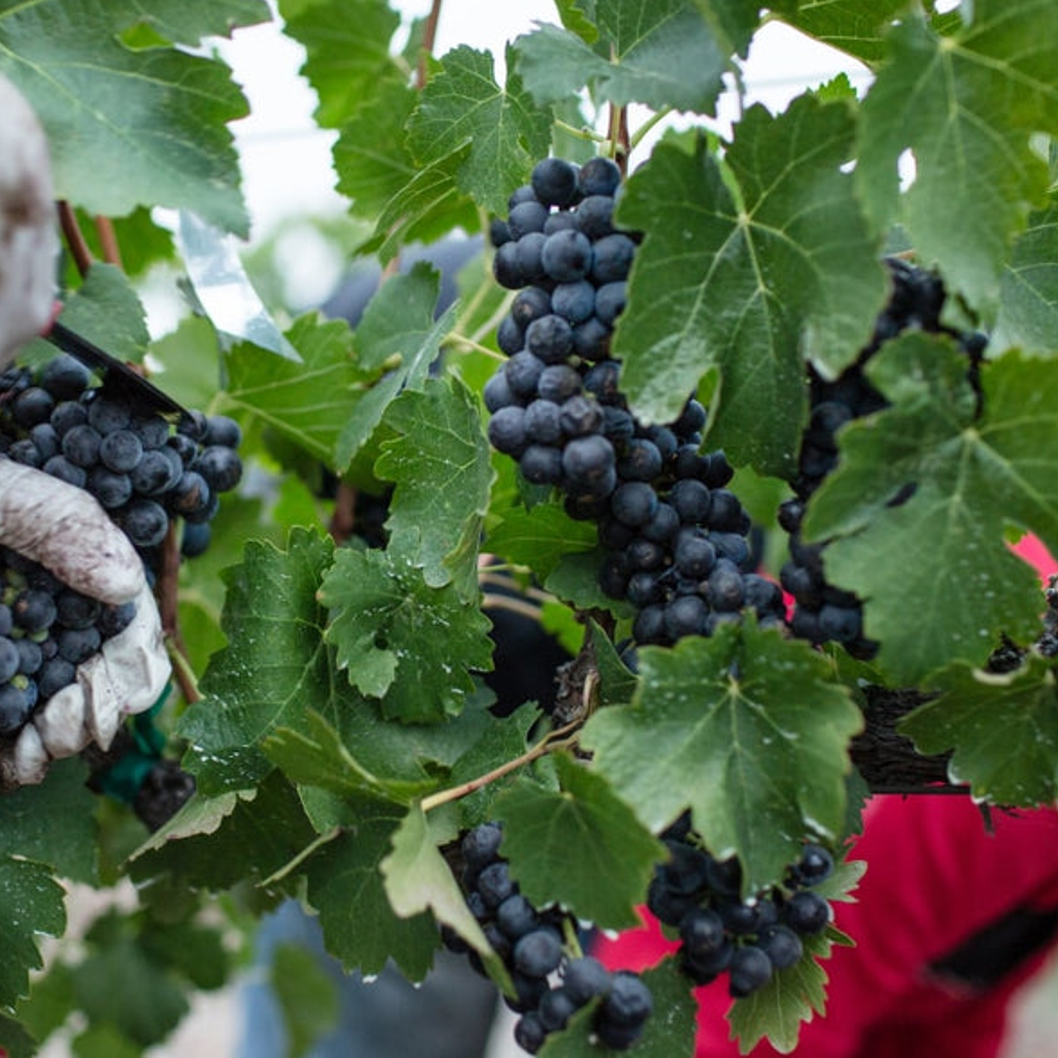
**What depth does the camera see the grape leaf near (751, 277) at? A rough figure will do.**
Approximately 55 centimetres

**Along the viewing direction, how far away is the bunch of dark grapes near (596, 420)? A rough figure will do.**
Approximately 56 centimetres

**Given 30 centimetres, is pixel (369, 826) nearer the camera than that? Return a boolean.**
False

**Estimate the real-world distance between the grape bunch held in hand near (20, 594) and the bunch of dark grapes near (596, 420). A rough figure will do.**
Approximately 22 centimetres

